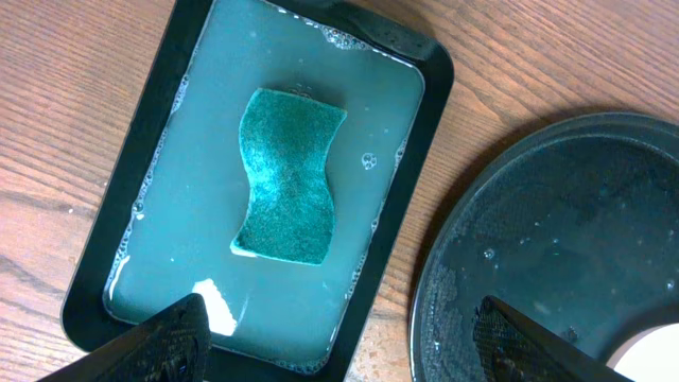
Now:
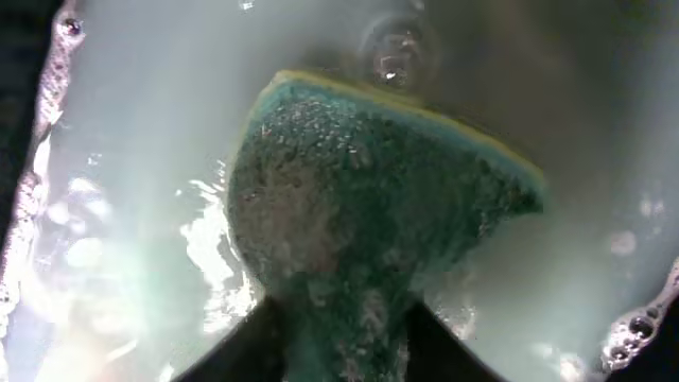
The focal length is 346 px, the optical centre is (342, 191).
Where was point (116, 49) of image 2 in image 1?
[200, 83]
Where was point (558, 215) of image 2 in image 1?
[360, 129]
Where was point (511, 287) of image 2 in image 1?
[350, 158]
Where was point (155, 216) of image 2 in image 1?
[212, 144]
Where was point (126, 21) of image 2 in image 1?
[204, 74]
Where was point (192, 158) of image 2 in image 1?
[227, 120]
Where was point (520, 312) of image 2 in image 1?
[356, 168]
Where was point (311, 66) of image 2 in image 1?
[269, 85]
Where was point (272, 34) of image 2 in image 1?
[255, 76]
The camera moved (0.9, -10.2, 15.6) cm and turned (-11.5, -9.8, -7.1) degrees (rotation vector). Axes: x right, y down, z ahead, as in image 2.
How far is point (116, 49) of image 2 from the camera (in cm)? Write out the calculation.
Same point in image 1: (200, 83)
Lens distortion: small
Corrected for the turn = (200, 83) rotated by (11.5, 9.8, 7.1) degrees = (275, -6)
Disparity in x = 275 - 116 = 159 px
Pixels from centre = 275 - 342 = -67 px
Depth = (focal length · move right - pixels from centre · move ahead) / disparity = (346 · 0.9 - (-67) · 15.6) / 159 = (311.4 - (-1045.2)) / 159 = 1356.6 / 159 = 8.5 cm
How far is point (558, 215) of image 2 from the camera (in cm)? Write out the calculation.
Same point in image 1: (360, 129)
Lens distortion: small
Corrected for the turn = (360, 129) rotated by (11.5, 9.8, 7.1) degrees = (436, 58)
Disparity in y = 58 - 215 = -157 px
Pixels from centre = 58 - 191 = -133 px
Depth = (focal length · move down - pixels from centre · move ahead) / disparity = (346 · (-10.2) - (-133) · 15.6) / (-157) = (-3529.2 - (-2074.8)) / (-157) = -1454.4 / (-157) = 9.3 cm
